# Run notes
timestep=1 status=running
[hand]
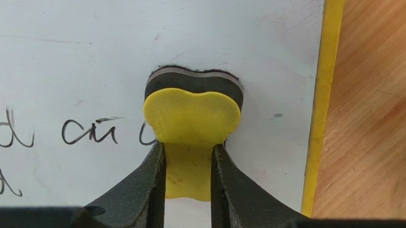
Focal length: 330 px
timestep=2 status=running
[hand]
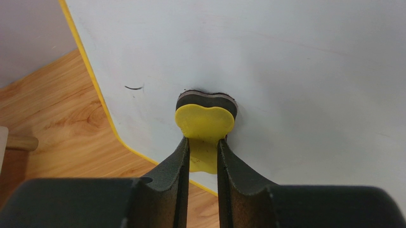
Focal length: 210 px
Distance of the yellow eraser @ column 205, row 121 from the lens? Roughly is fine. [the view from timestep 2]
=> ~13 cm
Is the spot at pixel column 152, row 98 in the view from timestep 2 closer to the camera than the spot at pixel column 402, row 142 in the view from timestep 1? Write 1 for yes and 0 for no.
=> 1
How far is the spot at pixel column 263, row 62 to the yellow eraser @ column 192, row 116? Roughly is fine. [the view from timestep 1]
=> ~3 cm
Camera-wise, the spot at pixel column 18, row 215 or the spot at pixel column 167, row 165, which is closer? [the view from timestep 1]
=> the spot at pixel column 18, row 215
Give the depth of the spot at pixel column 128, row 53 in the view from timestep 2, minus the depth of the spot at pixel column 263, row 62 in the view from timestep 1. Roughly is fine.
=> 2 cm
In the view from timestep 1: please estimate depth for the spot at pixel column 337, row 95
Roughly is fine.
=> ~27 cm
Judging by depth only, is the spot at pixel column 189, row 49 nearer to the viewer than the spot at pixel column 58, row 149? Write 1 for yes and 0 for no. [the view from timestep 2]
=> 1
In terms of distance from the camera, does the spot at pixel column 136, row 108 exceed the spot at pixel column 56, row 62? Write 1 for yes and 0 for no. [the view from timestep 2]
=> 0
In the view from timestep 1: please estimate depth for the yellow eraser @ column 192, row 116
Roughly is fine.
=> ~13 cm
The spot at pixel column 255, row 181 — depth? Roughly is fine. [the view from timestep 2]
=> ~8 cm
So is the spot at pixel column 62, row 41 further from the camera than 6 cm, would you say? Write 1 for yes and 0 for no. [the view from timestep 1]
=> 1
